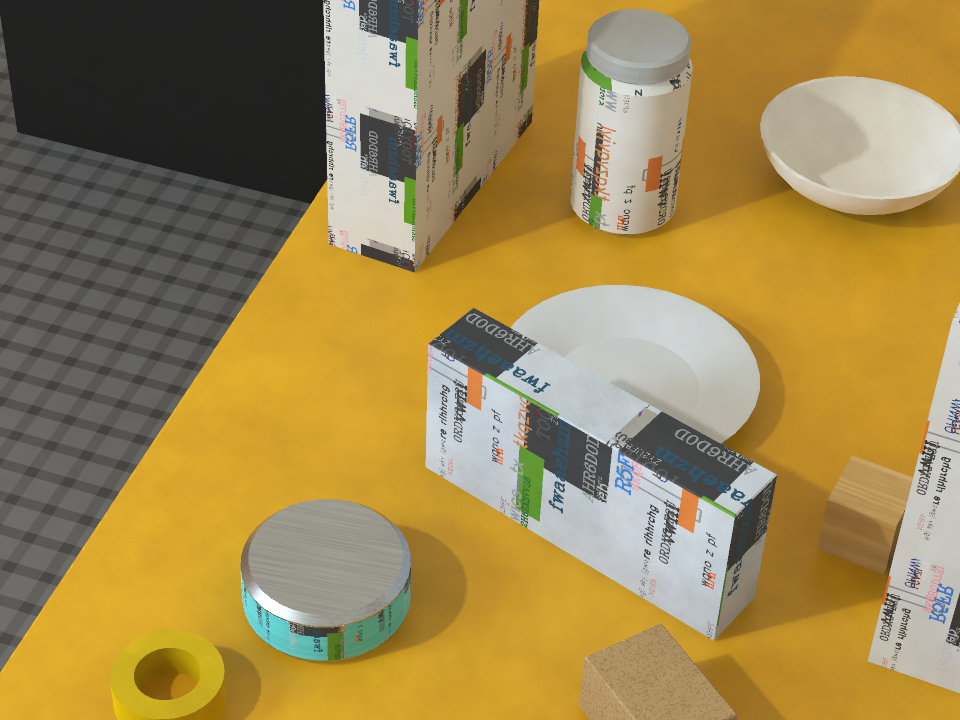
what is distance between the bowl at (861, 144) and the box at (597, 471)
A: 0.72 metres
B: 1.23 metres
C: 0.42 metres
D: 0.25 metres
C: 0.42 metres
Depth to the bowl at (861, 144), please.
A: 0.29 metres
B: 1.35 metres
C: 0.13 metres
D: 0.62 metres
B: 1.35 metres
Is the jar at (631, 121) or the box at (597, 471) the nearer one?
A: the box
B: the jar
A: the box
Which of the surface at (341, 641) and the surface at (630, 383) is at the front, depth-wise?
A: the surface at (341, 641)
B: the surface at (630, 383)
A: the surface at (341, 641)
